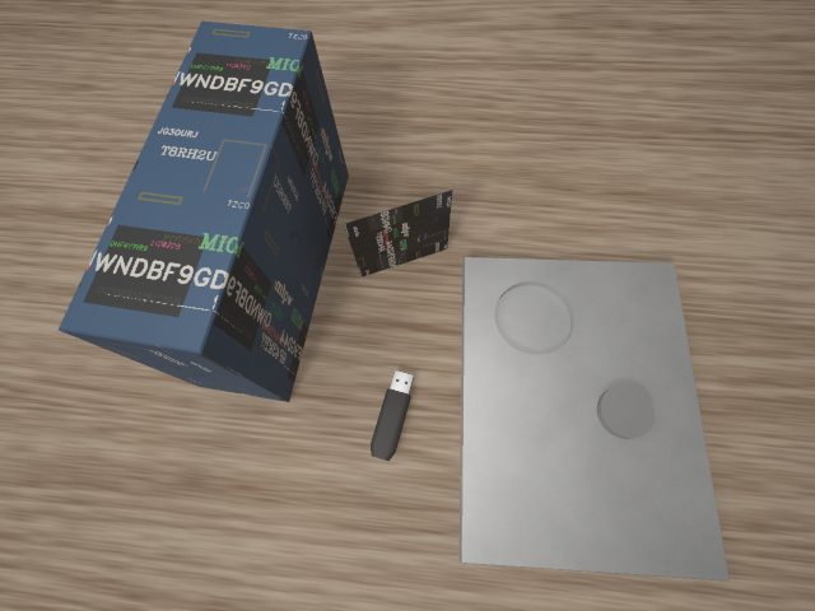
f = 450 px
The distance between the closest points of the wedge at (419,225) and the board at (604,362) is 0.017 m.
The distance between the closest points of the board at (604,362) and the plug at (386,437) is 0.029 m.
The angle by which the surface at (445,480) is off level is 0°.
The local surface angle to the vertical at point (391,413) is 89°.
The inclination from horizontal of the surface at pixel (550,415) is 0°.
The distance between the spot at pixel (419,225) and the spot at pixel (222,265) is 0.125 m.
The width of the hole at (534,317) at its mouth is 0.047 m.
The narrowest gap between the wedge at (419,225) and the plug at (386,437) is 0.070 m.
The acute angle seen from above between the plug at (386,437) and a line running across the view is 74°.
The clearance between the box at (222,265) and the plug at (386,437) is 0.056 m.
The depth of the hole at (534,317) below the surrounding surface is 0.006 m.
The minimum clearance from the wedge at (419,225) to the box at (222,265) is 0.010 m.
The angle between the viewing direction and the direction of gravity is 21°.
